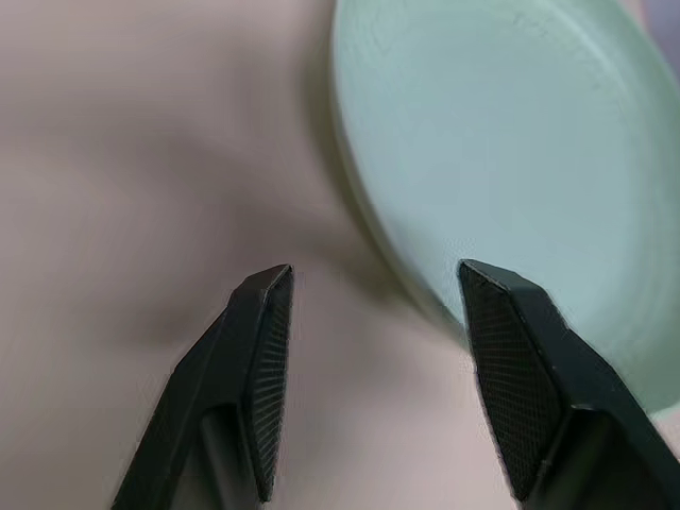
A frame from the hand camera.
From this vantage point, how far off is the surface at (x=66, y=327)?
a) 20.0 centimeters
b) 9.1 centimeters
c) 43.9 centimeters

b)

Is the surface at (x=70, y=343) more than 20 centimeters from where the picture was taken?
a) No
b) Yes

a)

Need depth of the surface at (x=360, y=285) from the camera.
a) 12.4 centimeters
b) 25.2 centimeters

a)

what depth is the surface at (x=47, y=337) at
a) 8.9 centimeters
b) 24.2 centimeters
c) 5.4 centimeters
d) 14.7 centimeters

a)

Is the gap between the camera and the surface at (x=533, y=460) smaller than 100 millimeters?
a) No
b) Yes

b)

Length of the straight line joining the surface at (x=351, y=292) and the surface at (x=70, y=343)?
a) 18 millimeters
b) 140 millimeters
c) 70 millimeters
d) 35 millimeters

c)

